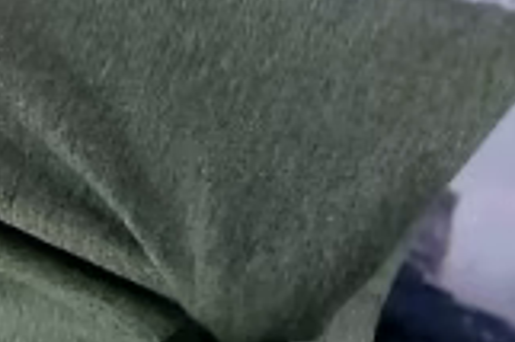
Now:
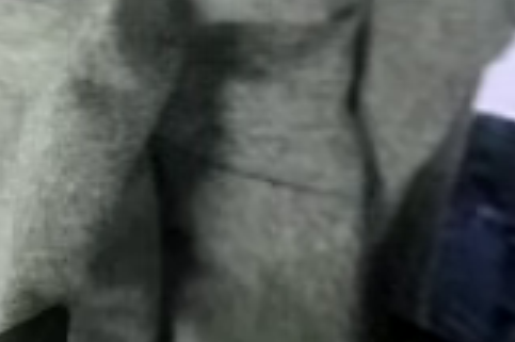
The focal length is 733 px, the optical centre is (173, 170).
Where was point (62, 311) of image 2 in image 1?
moved
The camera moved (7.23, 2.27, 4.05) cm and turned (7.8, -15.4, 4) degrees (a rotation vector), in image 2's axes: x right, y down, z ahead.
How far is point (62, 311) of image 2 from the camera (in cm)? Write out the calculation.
Same point in image 1: it moved, so can't triangulate
Depth ≈ 15.9 cm
